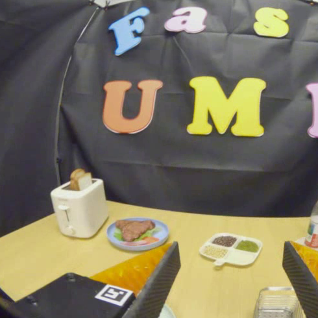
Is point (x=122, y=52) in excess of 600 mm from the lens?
yes
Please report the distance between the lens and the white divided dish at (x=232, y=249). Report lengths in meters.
0.503 m
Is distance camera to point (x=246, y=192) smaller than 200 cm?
yes
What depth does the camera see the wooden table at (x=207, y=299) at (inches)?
13.2 in
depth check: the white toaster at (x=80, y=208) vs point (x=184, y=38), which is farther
point (x=184, y=38)
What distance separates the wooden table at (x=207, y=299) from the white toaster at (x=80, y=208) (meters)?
0.430 m
